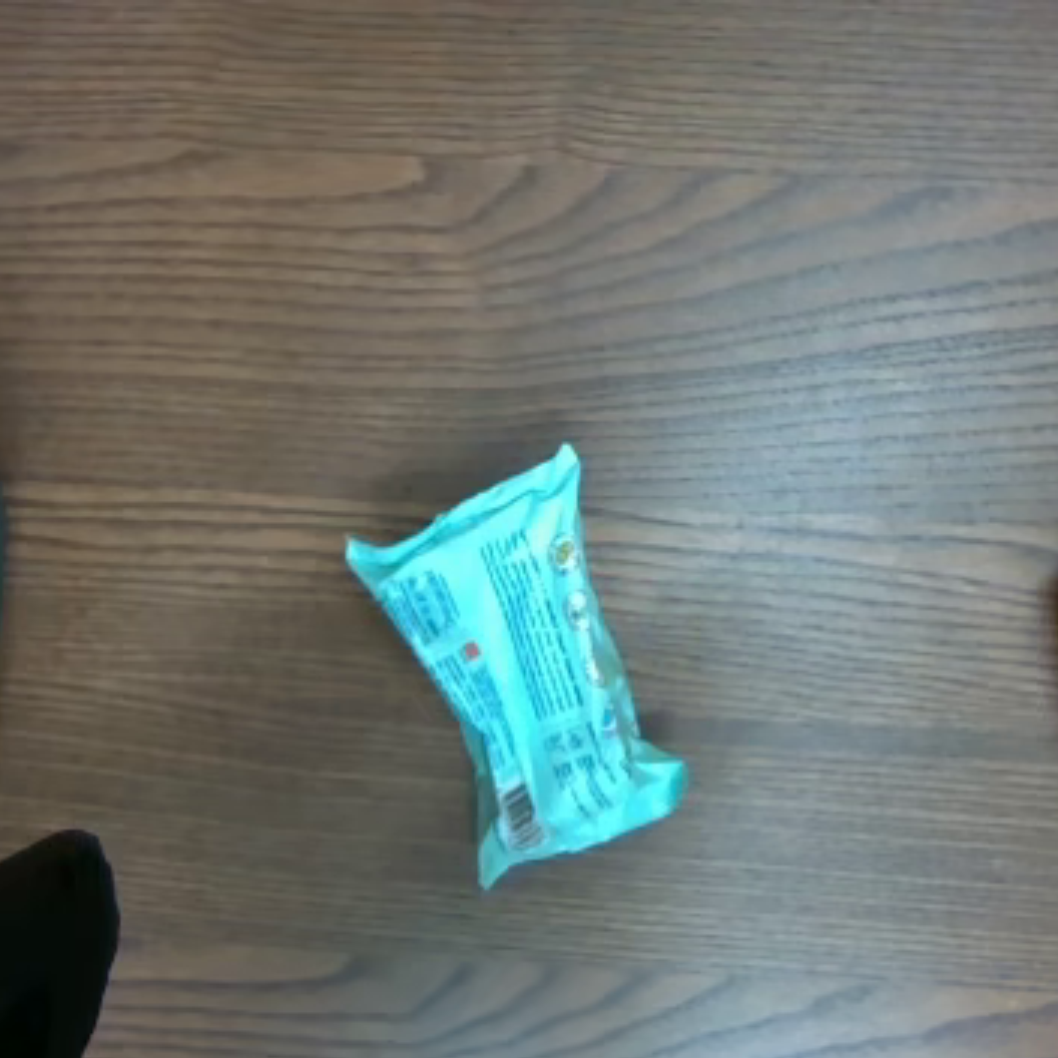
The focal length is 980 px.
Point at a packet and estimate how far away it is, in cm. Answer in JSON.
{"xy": [479, 587], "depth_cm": 31.5}
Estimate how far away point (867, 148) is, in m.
0.34
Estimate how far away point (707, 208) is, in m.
0.34
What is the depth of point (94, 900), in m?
0.09
